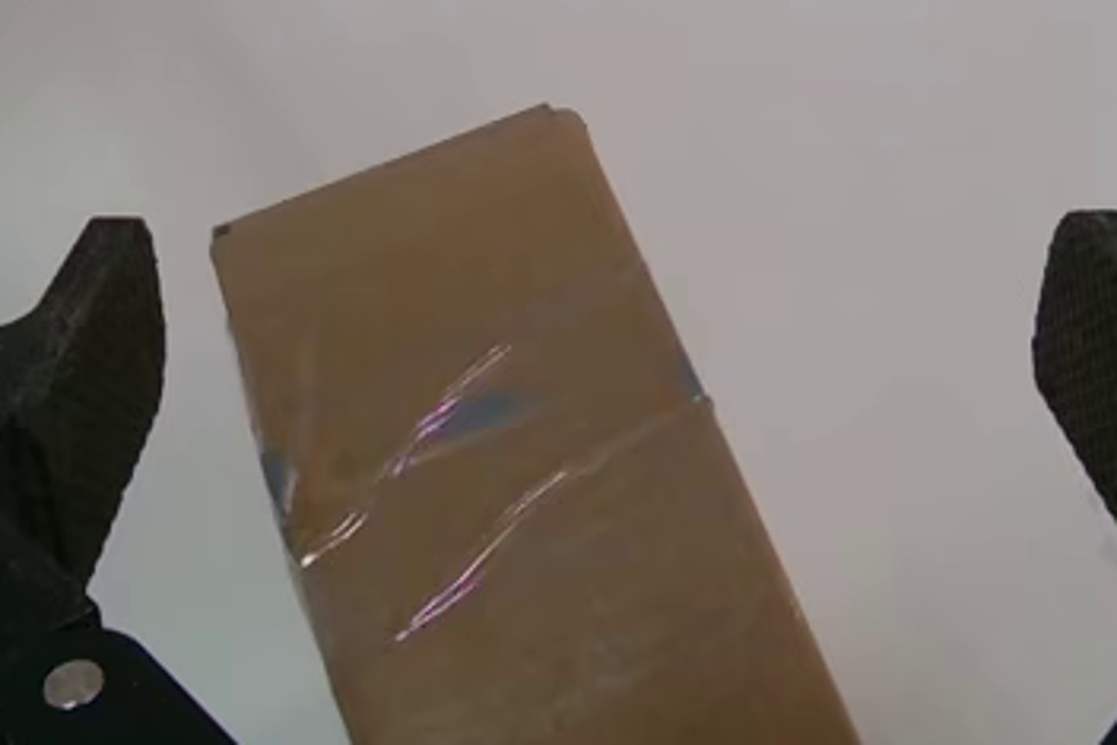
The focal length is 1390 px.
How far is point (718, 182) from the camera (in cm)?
46.0
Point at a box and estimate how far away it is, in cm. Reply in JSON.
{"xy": [572, 657], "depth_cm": 15.5}
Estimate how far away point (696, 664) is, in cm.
15.4
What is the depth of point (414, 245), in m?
0.18
